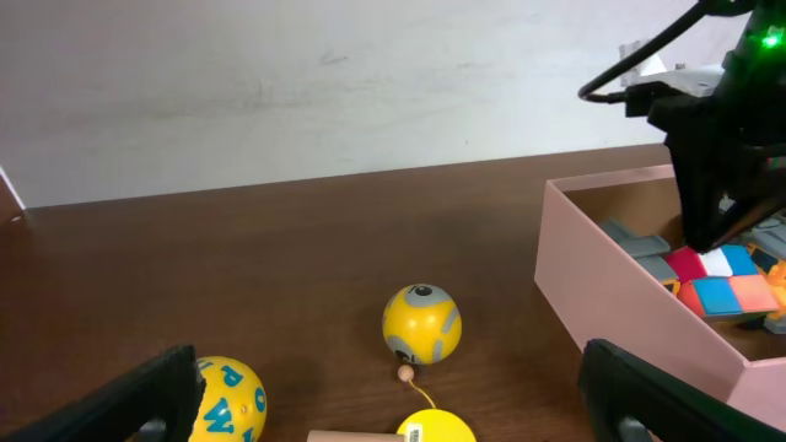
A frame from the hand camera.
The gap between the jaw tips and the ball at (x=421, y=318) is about 17.9 cm.
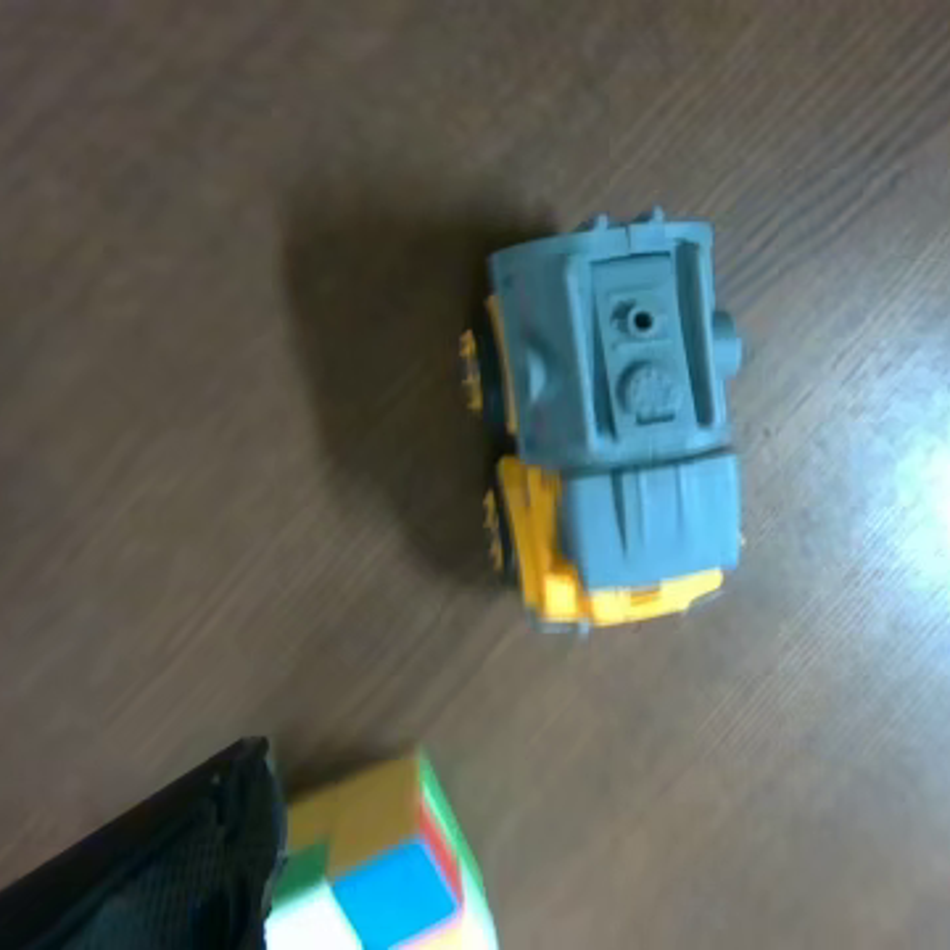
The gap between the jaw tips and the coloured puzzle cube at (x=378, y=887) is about 13.5 cm.
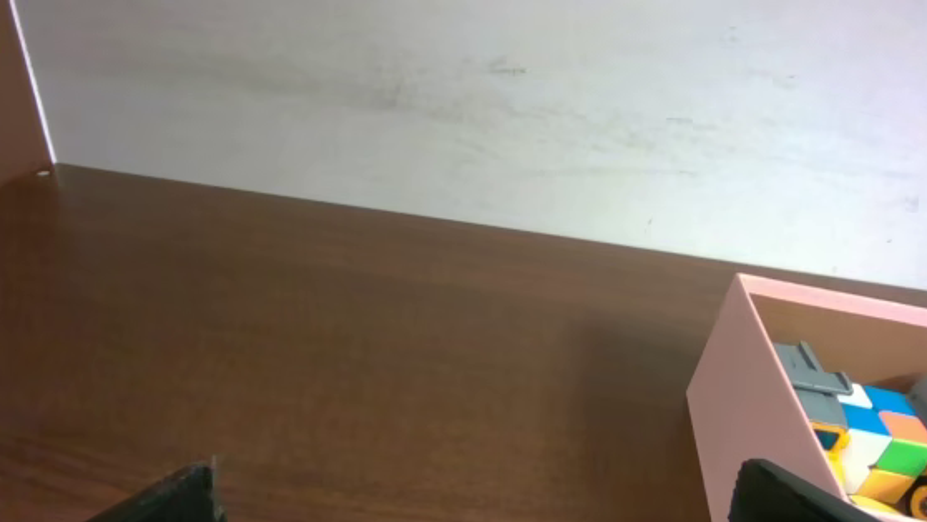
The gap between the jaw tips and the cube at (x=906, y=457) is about 32.7 cm.
